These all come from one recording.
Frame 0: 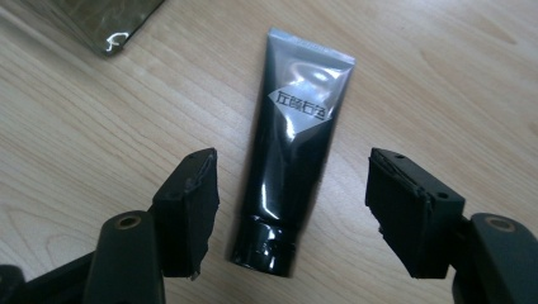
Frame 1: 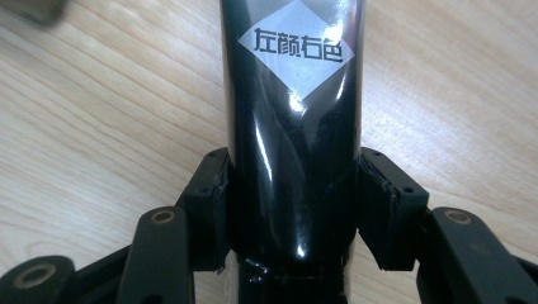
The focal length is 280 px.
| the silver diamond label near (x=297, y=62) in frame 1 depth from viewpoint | 2.9 inches |
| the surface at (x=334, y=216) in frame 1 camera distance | 3.0 inches |
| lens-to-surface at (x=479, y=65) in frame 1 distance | 5.4 inches |
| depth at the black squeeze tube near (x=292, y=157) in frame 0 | 5.7 inches |
